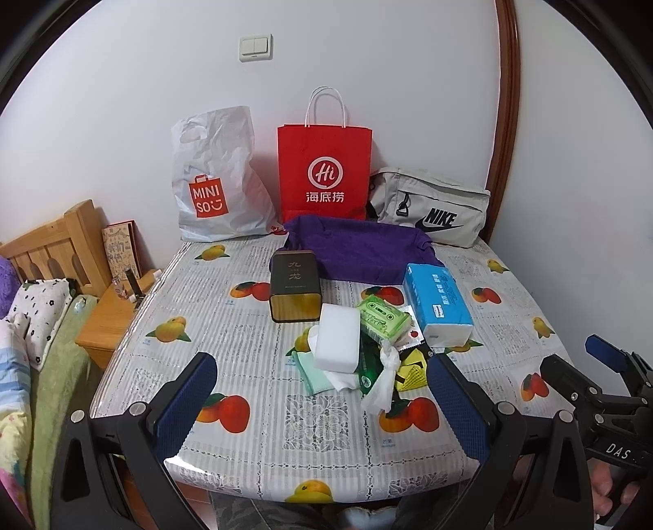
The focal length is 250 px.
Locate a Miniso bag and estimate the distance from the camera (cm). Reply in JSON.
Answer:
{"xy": [212, 179], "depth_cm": 47.3}

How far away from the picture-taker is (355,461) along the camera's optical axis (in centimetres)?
23.4

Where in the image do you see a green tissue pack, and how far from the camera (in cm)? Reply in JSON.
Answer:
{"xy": [383, 317], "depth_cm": 32.8}

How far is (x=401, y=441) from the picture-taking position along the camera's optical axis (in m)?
0.252

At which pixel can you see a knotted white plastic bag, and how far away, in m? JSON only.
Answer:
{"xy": [384, 380], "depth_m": 0.288}

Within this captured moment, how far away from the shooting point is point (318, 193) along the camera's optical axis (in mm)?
612

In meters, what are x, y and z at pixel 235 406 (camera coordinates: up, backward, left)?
(-0.160, -0.283, 0.112)

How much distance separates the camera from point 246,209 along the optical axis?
0.549m

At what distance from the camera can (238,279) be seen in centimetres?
48.8

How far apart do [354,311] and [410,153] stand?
1.977ft

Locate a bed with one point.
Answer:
(32, 326)

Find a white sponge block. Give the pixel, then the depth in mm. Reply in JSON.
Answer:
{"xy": [338, 343], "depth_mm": 285}

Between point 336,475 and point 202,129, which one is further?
point 202,129

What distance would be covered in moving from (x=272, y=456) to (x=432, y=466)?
0.629 feet

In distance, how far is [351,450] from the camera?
246 mm

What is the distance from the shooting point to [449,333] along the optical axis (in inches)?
13.74

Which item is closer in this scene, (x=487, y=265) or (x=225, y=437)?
(x=225, y=437)

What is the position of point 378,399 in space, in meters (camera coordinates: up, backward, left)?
(-0.139, -0.273, -0.067)

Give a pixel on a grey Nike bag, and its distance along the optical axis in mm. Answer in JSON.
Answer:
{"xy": [432, 208], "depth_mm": 592}

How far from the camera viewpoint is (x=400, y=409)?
28.8cm

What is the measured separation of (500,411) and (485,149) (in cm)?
92.6

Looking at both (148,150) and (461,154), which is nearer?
(148,150)

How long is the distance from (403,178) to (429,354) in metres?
0.453
